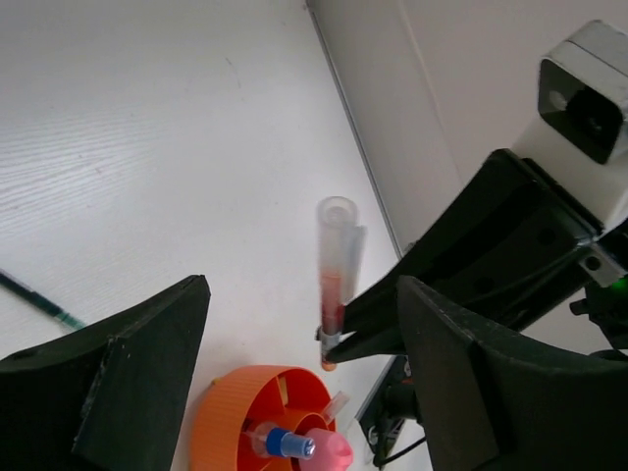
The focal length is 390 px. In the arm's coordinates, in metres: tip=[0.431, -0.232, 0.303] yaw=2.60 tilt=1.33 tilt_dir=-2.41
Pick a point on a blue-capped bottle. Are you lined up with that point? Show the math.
Blue-capped bottle: pixel (271, 441)
Going straight down, the gripper lands at: (56, 324)
Offset right in the picture ~ 0.148 m
Offset up in the picture ~ -0.097 m
Picture right, in the arm's axes = (cos(yaw), sin(yaw)) = (cos(2.60), sin(2.60)) = (-0.857, 0.516)
Picture up, in the arm's axes = (-sin(yaw), cos(yaw)) = (-0.516, -0.857)
Move = offset right * picture right + offset up * picture up = 0.148 * (-0.857, 0.516) + (-0.097) * (-0.516, -0.857) = (-0.077, 0.159) m
Goal = tip + move = (0.431, -0.232) + (-0.077, 0.159) = (0.354, -0.073) m
Distance to move = sqrt((-0.077)**2 + 0.159**2) = 0.177 m
Lined up (within 0.02 m)? 0.177 >= 0.02, so no
